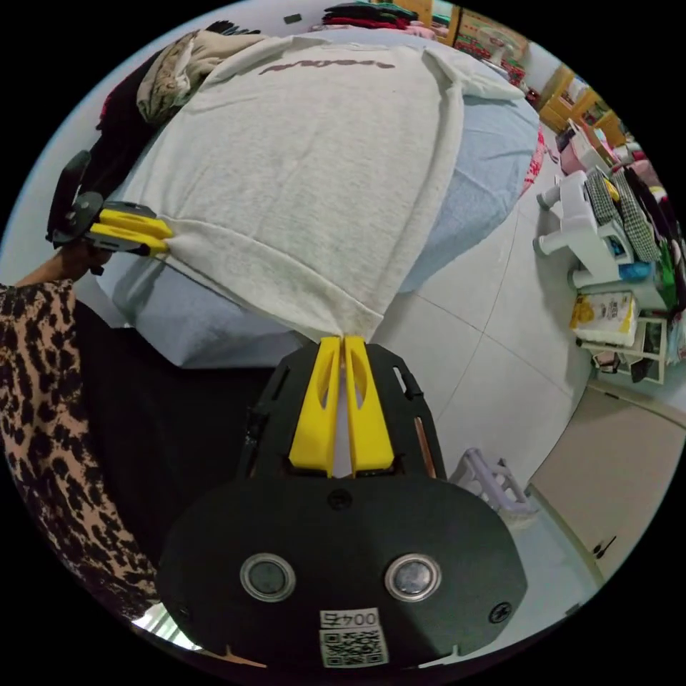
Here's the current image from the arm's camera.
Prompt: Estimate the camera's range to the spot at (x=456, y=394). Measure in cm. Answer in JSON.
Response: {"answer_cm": 77.7}

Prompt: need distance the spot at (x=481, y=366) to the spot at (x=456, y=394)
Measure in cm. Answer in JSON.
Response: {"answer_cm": 16.6}

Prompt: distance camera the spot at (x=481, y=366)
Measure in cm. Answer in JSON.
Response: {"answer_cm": 74.0}

